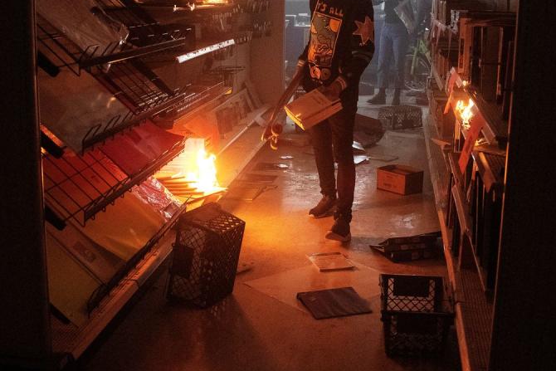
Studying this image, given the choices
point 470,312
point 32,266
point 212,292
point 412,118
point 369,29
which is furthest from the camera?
point 412,118

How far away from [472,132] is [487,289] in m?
0.74

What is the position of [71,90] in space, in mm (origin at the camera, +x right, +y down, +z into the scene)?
(-853, -392, 3059)

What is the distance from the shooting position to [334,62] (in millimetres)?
4828

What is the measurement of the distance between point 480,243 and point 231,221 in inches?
53.0

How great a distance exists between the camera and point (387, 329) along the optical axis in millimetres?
3315

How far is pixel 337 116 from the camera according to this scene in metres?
4.82

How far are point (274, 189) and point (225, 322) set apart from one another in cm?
263

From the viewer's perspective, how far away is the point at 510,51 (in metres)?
2.91

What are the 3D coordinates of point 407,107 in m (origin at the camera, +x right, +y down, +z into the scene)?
(1.56, -0.95, 9.11)

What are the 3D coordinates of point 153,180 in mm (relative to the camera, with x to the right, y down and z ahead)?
(-737, -29, 4376)

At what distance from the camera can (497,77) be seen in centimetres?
331

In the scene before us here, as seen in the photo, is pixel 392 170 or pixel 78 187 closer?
pixel 78 187

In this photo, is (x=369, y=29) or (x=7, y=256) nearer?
(x=7, y=256)

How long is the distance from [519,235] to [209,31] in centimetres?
366

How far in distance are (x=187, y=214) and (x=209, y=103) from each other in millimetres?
1075

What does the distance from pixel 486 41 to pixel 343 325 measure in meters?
1.49

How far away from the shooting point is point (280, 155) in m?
7.48

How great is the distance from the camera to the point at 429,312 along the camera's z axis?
3.27 metres

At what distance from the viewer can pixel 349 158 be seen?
4.92 metres

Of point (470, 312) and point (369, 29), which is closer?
point (470, 312)

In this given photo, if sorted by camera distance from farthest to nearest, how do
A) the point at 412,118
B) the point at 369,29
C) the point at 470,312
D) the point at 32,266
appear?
the point at 412,118
the point at 369,29
the point at 470,312
the point at 32,266

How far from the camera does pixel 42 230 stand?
102 inches
